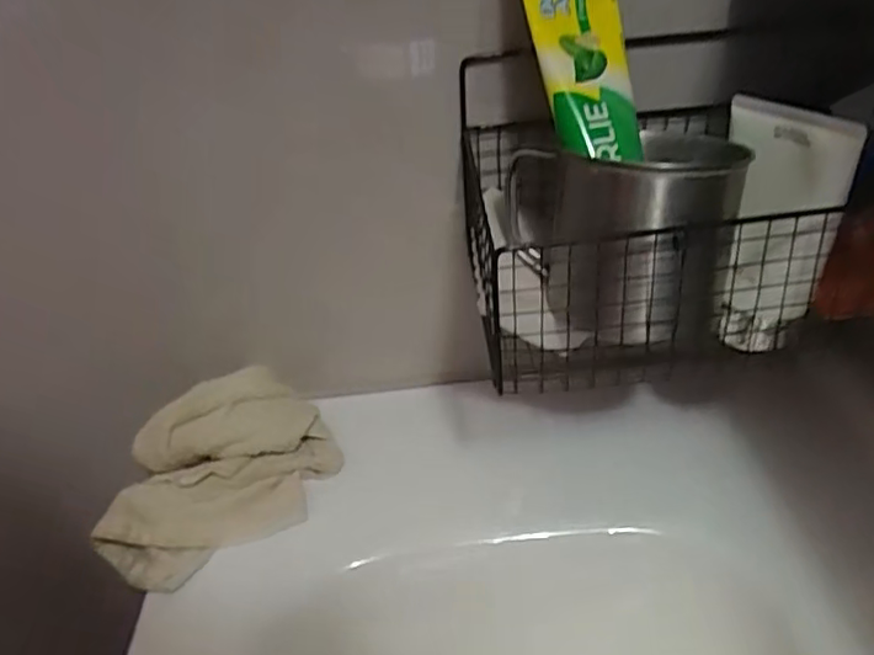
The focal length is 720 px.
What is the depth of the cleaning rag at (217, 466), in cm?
46.4
